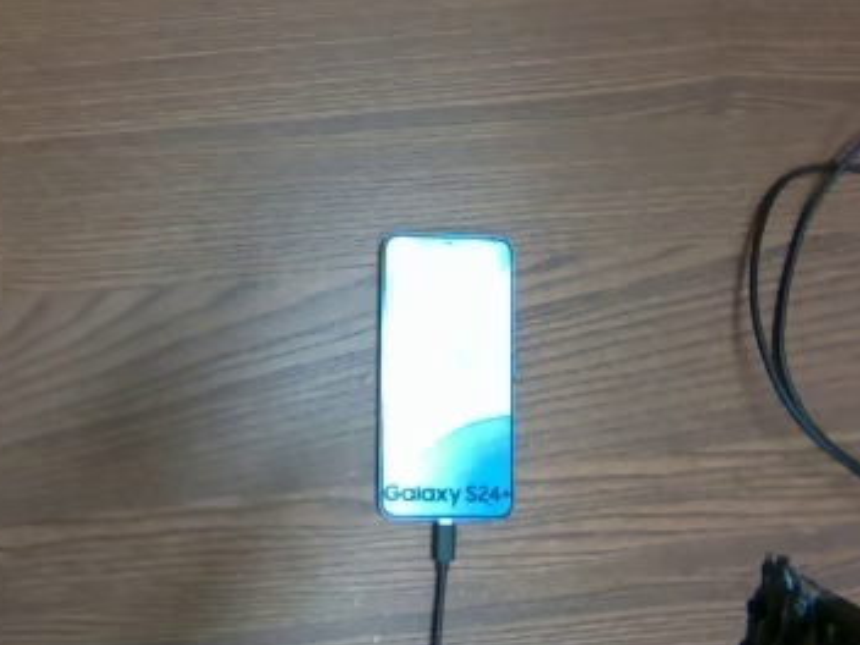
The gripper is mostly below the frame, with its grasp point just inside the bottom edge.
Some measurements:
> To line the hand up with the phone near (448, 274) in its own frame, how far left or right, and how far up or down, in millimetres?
74 mm to the right and 92 mm down
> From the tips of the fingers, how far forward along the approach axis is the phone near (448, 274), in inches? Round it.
14 in
